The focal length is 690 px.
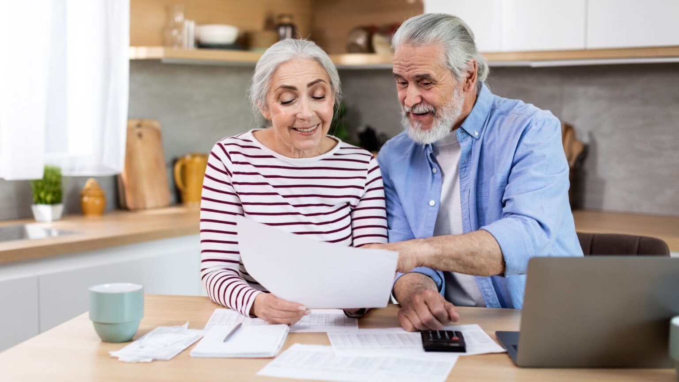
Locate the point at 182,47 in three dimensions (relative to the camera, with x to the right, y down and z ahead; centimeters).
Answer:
(-70, -63, 307)

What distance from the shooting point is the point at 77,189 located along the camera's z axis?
2926 millimetres

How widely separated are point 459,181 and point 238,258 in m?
0.59

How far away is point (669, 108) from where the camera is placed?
2.98 meters

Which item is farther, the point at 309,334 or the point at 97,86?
the point at 97,86

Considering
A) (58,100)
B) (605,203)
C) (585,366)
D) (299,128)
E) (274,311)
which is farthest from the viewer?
(605,203)

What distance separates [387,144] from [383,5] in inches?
77.2

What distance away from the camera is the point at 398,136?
193 cm

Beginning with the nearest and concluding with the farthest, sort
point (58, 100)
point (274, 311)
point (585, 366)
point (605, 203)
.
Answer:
point (585, 366) < point (274, 311) < point (58, 100) < point (605, 203)

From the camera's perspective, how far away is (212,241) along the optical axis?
5.28 ft

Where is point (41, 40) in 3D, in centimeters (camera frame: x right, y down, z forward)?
(-109, -55, 253)

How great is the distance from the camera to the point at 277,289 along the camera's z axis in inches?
52.3

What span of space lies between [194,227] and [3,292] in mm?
790

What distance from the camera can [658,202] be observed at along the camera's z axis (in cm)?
303

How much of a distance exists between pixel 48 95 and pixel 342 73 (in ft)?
5.64

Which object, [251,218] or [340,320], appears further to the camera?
[251,218]

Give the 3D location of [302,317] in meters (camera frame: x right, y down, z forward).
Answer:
(-0.07, 0.25, 1.38)

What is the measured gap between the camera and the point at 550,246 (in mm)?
1658

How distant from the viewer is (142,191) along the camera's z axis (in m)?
3.02

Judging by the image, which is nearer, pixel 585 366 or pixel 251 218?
pixel 585 366

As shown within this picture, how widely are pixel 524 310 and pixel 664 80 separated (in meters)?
2.27

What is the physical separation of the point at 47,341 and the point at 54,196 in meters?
1.52

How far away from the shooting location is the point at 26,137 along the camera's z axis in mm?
2486
